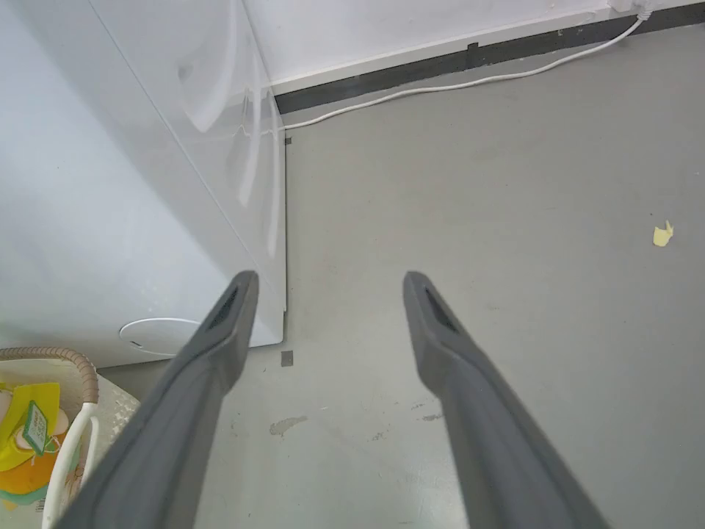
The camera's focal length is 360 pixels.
### Given pixel (195, 133) and the washing machine @ (73, 192), return the one farther from the camera.
Pixel (195, 133).

### What depth does the camera see pixel (187, 280) at?
Approximately 30.0 cm.

### Determine whether pixel (700, 494) is positioned farther from the camera than pixel (39, 129). Write 1 for yes and 0 for no.
1

### Give me the depth of pixel (20, 460).
Approximately 34.1 cm.

### Estimate how far from the lens pixel (465, 250) is.
Approximately 51.7 cm.

### What's the depth to pixel (33, 322)?
Approximately 33.0 cm.

